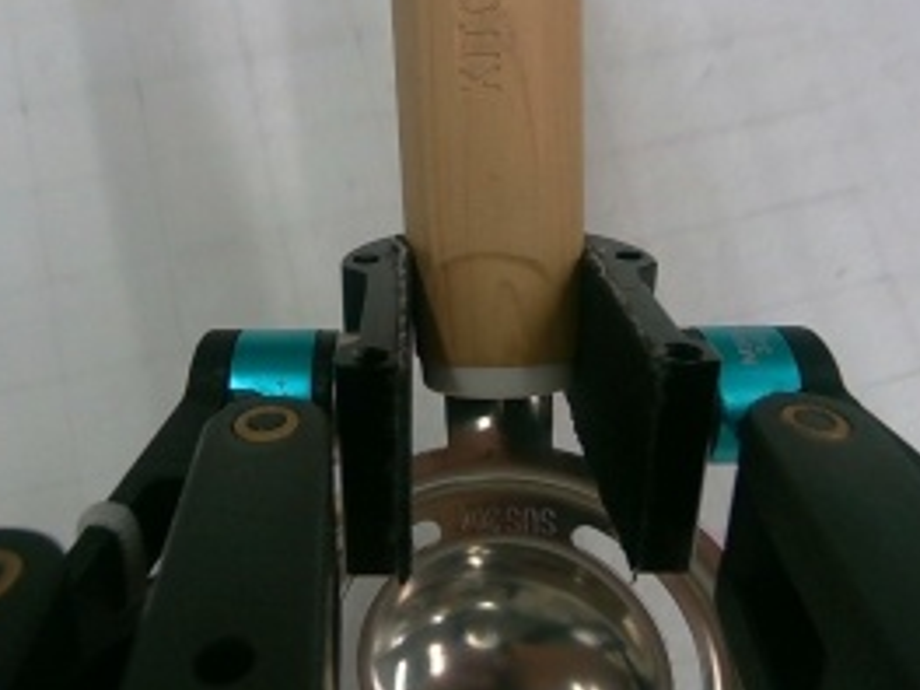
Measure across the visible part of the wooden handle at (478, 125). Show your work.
Real span ≈ 2.3 cm
Edge pixels: (399, 126), (577, 124)
Span in pixels = √((577 − 399)² + (126 − 124)²) = 178 px
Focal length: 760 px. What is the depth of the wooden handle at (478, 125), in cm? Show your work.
Distance from the camera = focal length × real span / span in pixels = 760 × 2.3 / 178 = 9.8 cm
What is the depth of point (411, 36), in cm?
9.7
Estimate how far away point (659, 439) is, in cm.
7.3
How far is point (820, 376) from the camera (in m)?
0.08
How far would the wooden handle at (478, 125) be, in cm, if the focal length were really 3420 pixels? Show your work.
Distance from the camera = focal length × real span / span in pixels = 3420 × 2.3 / 178 = 44.2 cm
